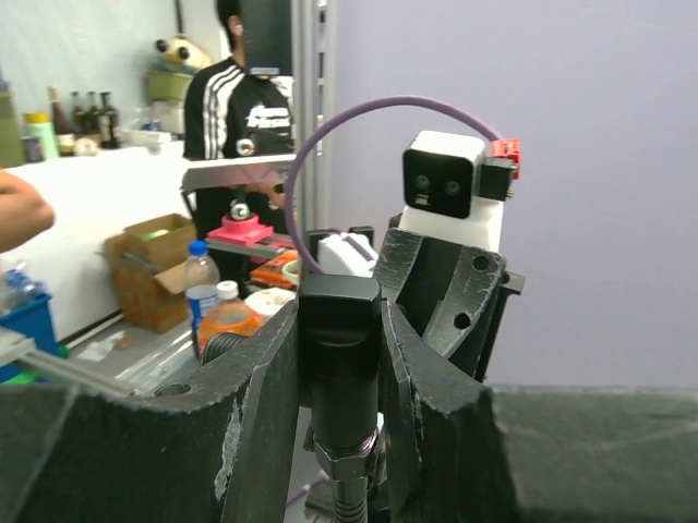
Comparing the surface at [592, 410] and the surface at [140, 241], the more distant object is the surface at [140, 241].
From the look of it, the surface at [72, 118] is 2.32 m from the camera.
The front-to-back separation from the surface at [383, 321] back to the surface at [103, 324] is 2.26 m.
When the surface at [454, 318] and the surface at [100, 156] are compared by camera distance, the farther is the surface at [100, 156].
